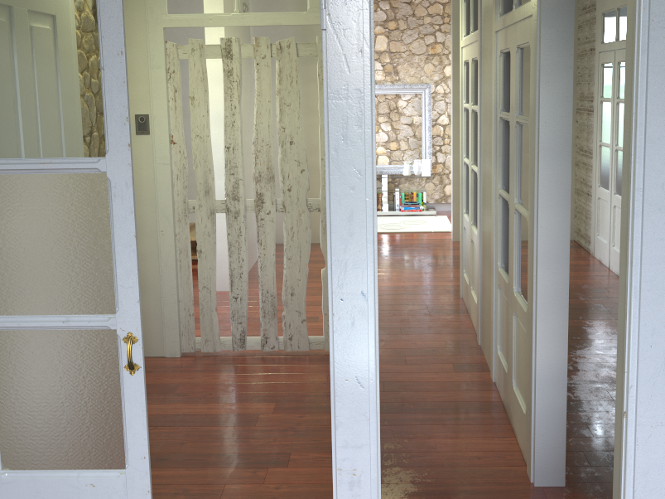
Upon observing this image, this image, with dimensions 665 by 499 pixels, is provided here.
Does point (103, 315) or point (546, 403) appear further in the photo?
point (546, 403)

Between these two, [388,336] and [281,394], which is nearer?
[281,394]

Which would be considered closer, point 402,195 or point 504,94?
point 504,94

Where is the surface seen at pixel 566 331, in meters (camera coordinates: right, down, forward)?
(1.02, 0.36, 3.20)

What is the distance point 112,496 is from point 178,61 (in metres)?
3.19

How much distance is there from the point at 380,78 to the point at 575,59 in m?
2.97

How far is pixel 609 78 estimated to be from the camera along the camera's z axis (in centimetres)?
680

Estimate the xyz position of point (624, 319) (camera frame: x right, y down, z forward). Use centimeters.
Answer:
(81, 19, 202)

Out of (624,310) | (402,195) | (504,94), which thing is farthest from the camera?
(402,195)

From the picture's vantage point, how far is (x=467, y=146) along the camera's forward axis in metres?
5.85

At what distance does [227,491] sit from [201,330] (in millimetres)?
1786

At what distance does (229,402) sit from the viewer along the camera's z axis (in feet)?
14.3

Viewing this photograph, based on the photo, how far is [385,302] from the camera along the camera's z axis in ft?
20.2

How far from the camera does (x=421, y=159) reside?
10.2 metres

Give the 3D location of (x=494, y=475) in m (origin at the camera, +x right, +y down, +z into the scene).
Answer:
(0.75, 1.04, 3.47)

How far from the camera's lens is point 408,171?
1001 cm

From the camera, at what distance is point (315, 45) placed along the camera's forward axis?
4.63 meters

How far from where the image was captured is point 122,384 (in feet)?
6.86

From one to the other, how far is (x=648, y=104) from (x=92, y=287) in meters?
1.55

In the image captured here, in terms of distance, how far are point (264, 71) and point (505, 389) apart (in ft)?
8.00

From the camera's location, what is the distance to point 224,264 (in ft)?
21.6

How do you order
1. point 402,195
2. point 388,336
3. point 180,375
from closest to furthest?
point 180,375 < point 388,336 < point 402,195

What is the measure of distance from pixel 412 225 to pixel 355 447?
744 centimetres
